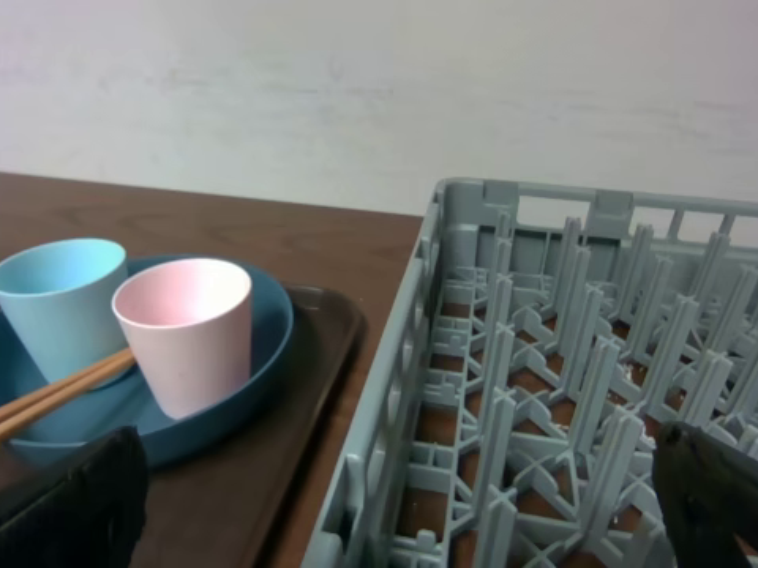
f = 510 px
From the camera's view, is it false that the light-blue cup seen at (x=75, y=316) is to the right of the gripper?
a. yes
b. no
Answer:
a. yes
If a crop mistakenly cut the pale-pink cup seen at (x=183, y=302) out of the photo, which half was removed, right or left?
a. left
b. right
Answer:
a. left
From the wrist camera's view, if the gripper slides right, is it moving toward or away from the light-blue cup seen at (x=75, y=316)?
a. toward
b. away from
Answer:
b. away from
